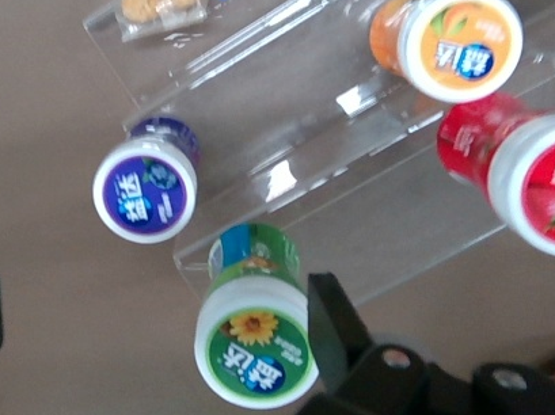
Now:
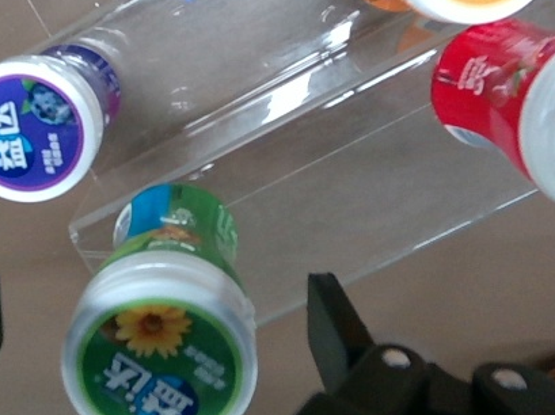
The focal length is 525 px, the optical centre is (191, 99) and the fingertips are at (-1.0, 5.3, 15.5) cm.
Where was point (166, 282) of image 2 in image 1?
[258, 297]
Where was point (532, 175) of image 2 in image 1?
[498, 216]
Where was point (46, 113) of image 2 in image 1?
[160, 181]
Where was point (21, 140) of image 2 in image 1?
[143, 200]
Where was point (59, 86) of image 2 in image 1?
[167, 161]
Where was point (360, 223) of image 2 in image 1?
[391, 244]
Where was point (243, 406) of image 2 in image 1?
[313, 376]
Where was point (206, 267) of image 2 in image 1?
[282, 285]
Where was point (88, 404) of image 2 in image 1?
[213, 378]
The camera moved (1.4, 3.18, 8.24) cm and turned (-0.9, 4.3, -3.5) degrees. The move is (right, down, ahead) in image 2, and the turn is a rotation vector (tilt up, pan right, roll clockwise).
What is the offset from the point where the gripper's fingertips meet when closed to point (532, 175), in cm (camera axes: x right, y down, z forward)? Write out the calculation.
In image 1: (498, 216)
Lens distortion: small
With the camera's turn undone = (498, 216) rotated by (0.9, -4.3, 3.5) degrees = (439, 220)
Shift in x = 439 - 532 = -93 px
Pixels from centre = 439 - 191 = 248 px
Depth = (focal length × move right - pixels from centre × move ahead) / shift = (525 × 1.4 - 248 × 8.24) / (-93) = (735 - 2043.52) / (-93) = -1308.52 / (-93) = 14.1 cm
Right of the camera = (x - centre x) × depth / focal length = (532 - 191) × 14.1 / 525 = 9.2 cm
Down from the camera = (y - centre y) × depth / focal length = (175 - 99) × 14.1 / 525 = 2.0 cm
Offset = (right, down, depth) - fingertips = (9.2, 2.0, 14.1) - (-1.0, 5.3, 15.5) = (10.2, -3.3, -1.4) cm
Between the fingers? no
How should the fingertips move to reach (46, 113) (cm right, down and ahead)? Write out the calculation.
In image 1: (160, 181)
Lens distortion: small
With the camera's turn undone = (160, 181) rotated by (0.9, -4.3, 3.5) degrees = (116, 170)
Shift in x = 116 - 46 = 70 px
Pixels from centre = 116 - 191 = -75 px
Depth = (focal length × move right - pixels from centre × move ahead) / shift = (525 × 1.4 - (-75) × 8.24) / 70 = (735 - (-618)) / 70 = 1353 / 70 = 19.3 cm
Right of the camera = (x - centre x) × depth / focal length = (46 - 191) × 19.3 / 525 = -5.3 cm
Down from the camera = (y - centre y) × depth / focal length = (113 - 99) × 19.3 / 525 = 0.5 cm
Offset = (right, down, depth) - fingertips = (-5.3, 0.5, 19.3) - (-1.0, 5.3, 15.5) = (-4.3, -4.8, 3.8) cm
Between the fingers? no
